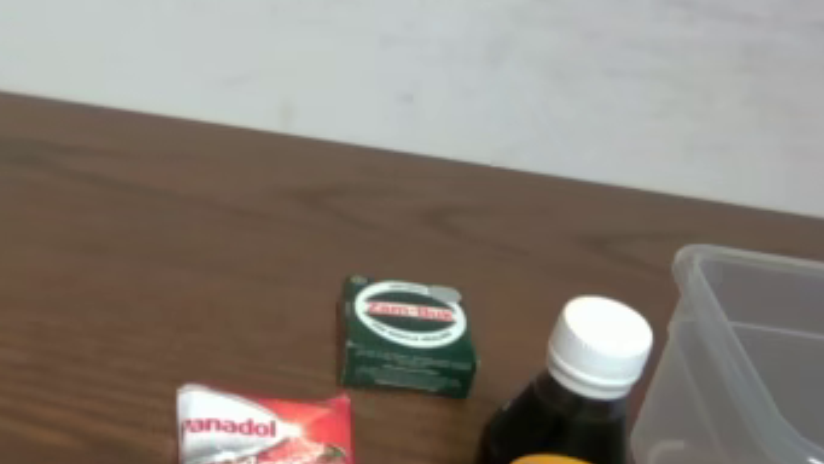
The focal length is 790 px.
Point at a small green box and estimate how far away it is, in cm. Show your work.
Location: (409, 349)
Edges: (344, 329), (471, 344)
Apparent size = sqrt((471 - 344)^2 + (344 - 329)^2) = 128 px
Real size: about 6.1 cm
Distance from the camera = focal length * real size / apparent size = 790 * 6.1 / 128 = 37.6 cm
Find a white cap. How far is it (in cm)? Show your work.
Location: (602, 339)
Edges: (582, 395), (615, 302)
Apparent size = sqrt((615 - 582)^2 + (395 - 302)^2) = 99 px
Real size: about 3.2 cm
Distance from the camera = focal length * real size / apparent size = 790 * 3.2 / 99 = 25.5 cm
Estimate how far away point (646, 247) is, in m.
0.540
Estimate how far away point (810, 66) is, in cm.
55.5
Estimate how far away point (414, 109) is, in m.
0.593
